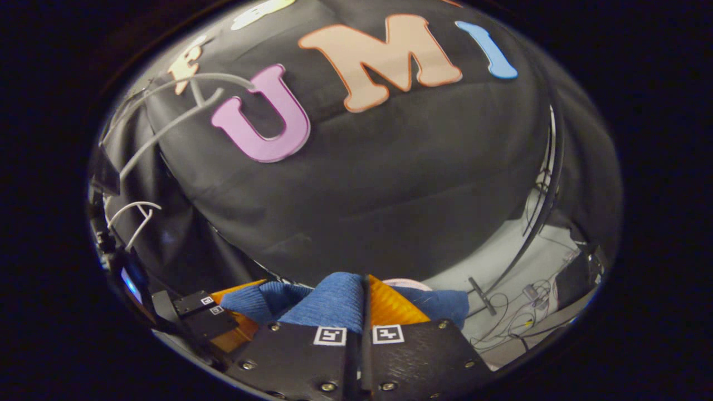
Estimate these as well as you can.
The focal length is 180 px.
Compare the depth of the spot at (346, 190) and the spot at (466, 319). Which is farther? Answer: spot at (466, 319)
Compare the depth of the spot at (400, 317) and the spot at (219, 157). Which is farther? Answer: spot at (219, 157)
Compare the depth of the spot at (288, 142) and the spot at (483, 191). Which is farther? Answer: spot at (483, 191)
